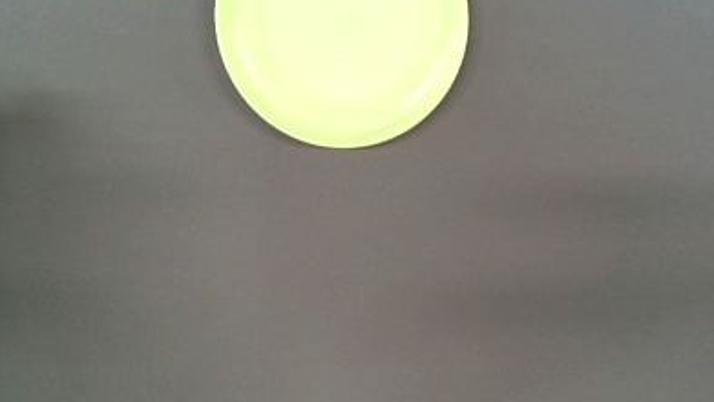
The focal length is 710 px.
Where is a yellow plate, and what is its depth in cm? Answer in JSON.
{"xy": [342, 11], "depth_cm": 52.4}
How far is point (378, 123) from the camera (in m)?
0.548
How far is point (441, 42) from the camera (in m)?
0.533
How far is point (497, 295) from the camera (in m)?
0.605
